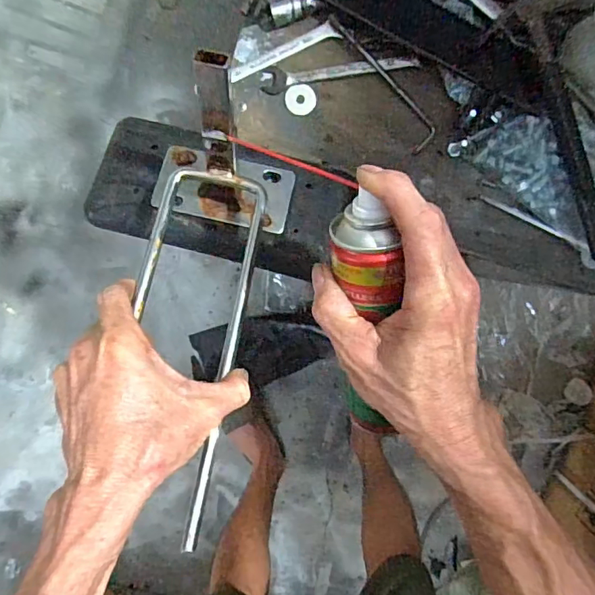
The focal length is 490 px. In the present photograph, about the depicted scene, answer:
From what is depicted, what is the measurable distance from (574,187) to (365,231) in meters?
0.32

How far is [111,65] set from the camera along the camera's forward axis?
106.7cm

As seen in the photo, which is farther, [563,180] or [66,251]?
[66,251]

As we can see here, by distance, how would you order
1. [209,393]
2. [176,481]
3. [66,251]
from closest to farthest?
[209,393]
[66,251]
[176,481]

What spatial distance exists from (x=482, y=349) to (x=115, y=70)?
39.78 inches

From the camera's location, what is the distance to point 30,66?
1.06 m

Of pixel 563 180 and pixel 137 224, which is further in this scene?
pixel 563 180

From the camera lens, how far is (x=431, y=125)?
491mm

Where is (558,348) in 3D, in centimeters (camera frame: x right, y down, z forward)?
(61.3, 12.0, 115.7)

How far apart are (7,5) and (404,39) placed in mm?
1003

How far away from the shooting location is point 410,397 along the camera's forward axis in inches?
10.39

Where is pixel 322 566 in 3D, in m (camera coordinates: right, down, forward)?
(0.061, 0.662, 1.208)

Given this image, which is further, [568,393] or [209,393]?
[568,393]

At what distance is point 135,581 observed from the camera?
1214 millimetres

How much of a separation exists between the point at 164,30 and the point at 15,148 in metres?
0.41

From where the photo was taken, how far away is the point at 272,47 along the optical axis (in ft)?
1.57

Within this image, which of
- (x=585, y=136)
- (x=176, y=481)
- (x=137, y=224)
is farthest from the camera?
(x=176, y=481)

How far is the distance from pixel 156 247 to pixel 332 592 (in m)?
1.16

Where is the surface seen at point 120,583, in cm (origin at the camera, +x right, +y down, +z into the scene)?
(-44.0, 70.9, 122.1)

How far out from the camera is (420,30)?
0.48 meters

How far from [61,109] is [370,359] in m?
1.08

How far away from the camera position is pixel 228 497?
1164mm

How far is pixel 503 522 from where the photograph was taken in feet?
0.88
